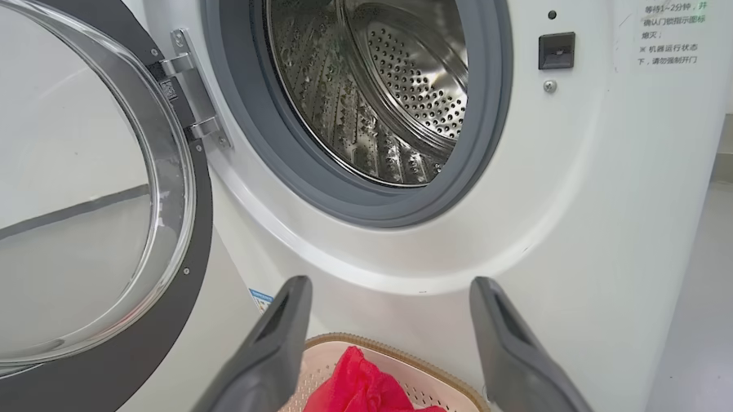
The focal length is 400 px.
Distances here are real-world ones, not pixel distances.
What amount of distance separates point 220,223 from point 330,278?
0.207 meters

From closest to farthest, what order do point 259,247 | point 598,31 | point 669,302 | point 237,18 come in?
point 598,31, point 669,302, point 237,18, point 259,247

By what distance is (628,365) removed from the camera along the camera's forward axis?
1.072 ft

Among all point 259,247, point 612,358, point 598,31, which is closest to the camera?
point 598,31

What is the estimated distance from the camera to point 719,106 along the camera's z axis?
0.685 ft

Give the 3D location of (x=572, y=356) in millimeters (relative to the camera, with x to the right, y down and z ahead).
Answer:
(187, 137, 355)

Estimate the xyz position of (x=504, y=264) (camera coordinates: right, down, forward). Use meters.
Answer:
(0.120, 0.051, 0.348)

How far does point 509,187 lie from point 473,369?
0.758ft

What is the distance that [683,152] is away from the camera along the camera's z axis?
0.228 m

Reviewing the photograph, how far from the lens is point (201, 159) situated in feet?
1.620

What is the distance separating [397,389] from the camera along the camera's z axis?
429 mm

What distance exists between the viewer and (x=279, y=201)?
515mm

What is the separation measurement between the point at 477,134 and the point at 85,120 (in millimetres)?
374

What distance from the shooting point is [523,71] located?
0.898 feet

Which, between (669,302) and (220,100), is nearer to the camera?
(669,302)

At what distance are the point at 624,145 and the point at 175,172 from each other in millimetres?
438

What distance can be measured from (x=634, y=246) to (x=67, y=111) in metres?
0.498

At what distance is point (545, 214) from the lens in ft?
1.007

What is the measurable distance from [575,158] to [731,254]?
63.5cm

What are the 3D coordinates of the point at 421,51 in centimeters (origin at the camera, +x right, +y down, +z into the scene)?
(8.8, -24.7, 65.1)

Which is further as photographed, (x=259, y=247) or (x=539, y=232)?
(x=259, y=247)

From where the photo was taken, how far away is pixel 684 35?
202 millimetres

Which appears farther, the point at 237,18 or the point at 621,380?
the point at 237,18
